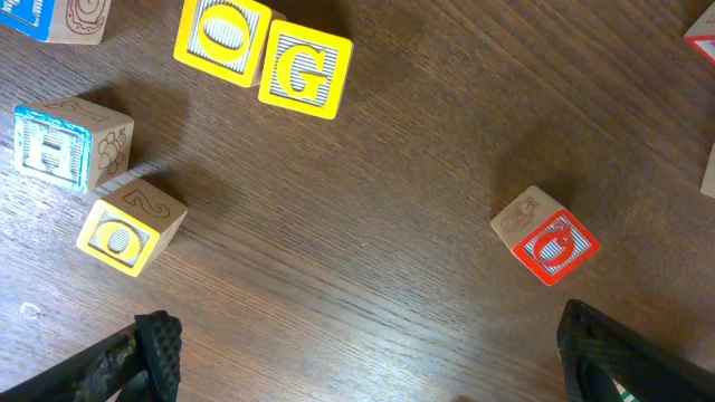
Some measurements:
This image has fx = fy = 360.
- What is the distance between the camera and the red-lettered cube near (547,240)?
- It's roughly 16.4 centimetres from the lens.
- What is the distance between the camera and the spot at pixel (145,352)?
- It's roughly 8.3 centimetres from the lens.
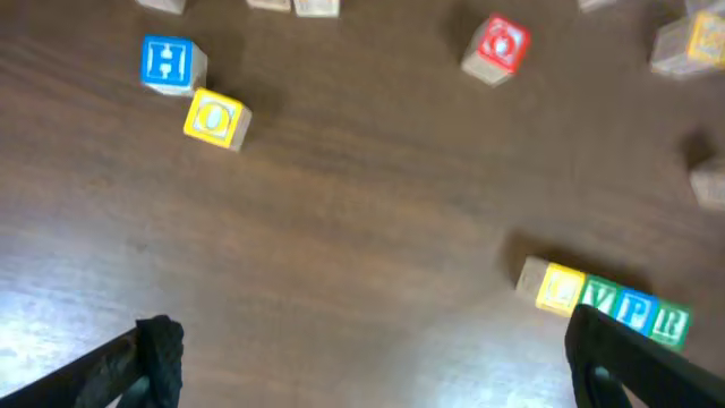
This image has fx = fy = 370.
- What is the distance between the camera and the blue cube near (172,64)?
- It's roughly 23.2 centimetres from the lens.
- What is the distance between the camera and the spot at pixel (62,81)?
- It's roughly 25.7 centimetres from the lens.
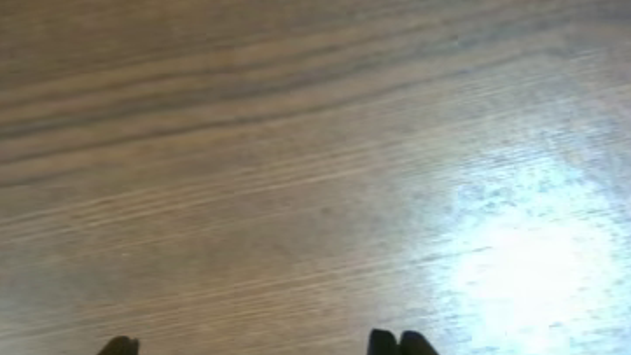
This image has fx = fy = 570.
- What is the distance between the camera and the spot at pixel (247,133)?
- It's roughly 21.2 centimetres from the lens.
- What is the distance between the camera and the spot at pixel (95,219)?
- It's roughly 21.5 centimetres from the lens.
